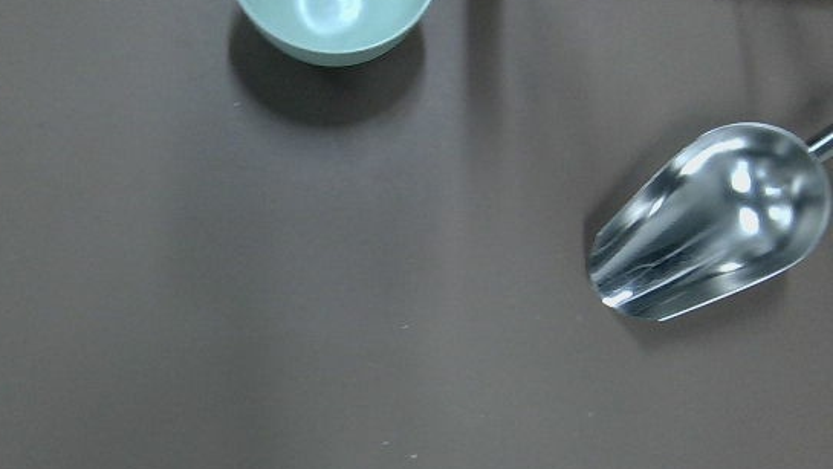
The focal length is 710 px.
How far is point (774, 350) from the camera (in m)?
0.467
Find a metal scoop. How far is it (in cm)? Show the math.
Pixel: (732, 214)
Opposite edges: (688, 146), (745, 288)
Size in pixels = √((745 − 688)² + (288 − 146)²) = 153 px
Real size ≈ 9.6 cm
Distance = focal length × real size / size in pixels = 710 × 9.6 / 153 = 44.5 cm
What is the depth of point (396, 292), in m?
0.465
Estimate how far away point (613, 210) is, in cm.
47.7
